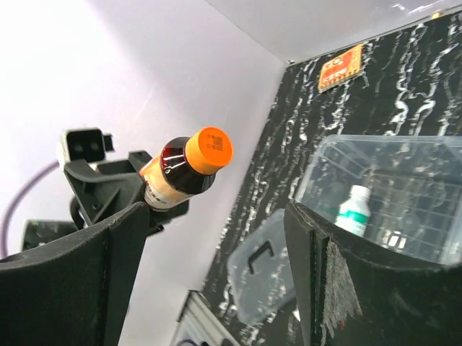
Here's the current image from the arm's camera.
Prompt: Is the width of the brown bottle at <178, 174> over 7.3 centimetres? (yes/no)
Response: no

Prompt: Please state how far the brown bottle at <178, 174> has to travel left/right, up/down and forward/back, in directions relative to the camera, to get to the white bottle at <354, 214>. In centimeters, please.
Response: 22.7 centimetres right, 6.1 centimetres down, 25.2 centimetres forward

